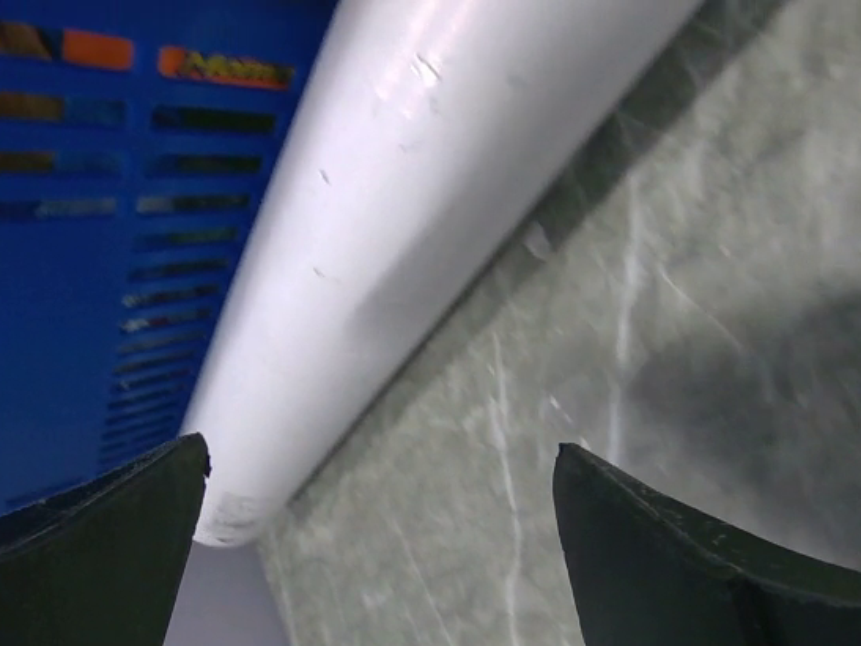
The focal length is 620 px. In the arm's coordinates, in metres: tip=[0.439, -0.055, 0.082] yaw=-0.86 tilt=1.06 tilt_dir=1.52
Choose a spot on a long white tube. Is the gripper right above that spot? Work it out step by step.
Long white tube: pixel (444, 109)
Where the gripper would land: (558, 411)
Gap right in the image ≈ 0.015 m (as if seen from straight overhead; perspective puts the point's pixel left of the landing spot)
Gap up in the image ≈ 0.077 m
Image right, in the arm's axes = (cos(yaw), sin(yaw)) = (cos(-0.86), sin(-0.86)) = (0.652, -0.758)
Image up, in the arm's axes = (-sin(yaw), cos(yaw)) = (0.758, 0.652)
Move = gap right * image right + gap up * image up = 0.015 * (0.652, -0.758) + 0.077 * (0.758, 0.652) = (0.068, 0.039) m
New position = tip + move = (0.439, -0.055) + (0.068, 0.039) = (0.507, -0.016) m
Distance to move = sqrt(0.068^2 + 0.039^2) = 0.078 m
Lined up (within 0.02 m)? 0.078 >= 0.02, so no
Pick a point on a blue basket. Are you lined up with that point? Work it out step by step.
Blue basket: pixel (84, 172)
Where the gripper would land: (558, 411)
Gap right in the image ≈ -0.071 m
Gap up in the image ≈ 0.068 m
Image right, in the arm's axes = (cos(yaw), sin(yaw)) = (cos(-0.86), sin(-0.86)) = (0.652, -0.758)
Image up, in the arm's axes = (-sin(yaw), cos(yaw)) = (0.758, 0.652)
Move = gap right * image right + gap up * image up = -0.071 * (0.652, -0.758) + 0.068 * (0.758, 0.652) = (0.005, 0.098) m
New position = tip + move = (0.439, -0.055) + (0.005, 0.098) = (0.444, 0.043) m
Distance to move = sqrt(0.005^2 + 0.098^2) = 0.098 m
Lined up (within 0.02 m)? 0.098 >= 0.02, so no
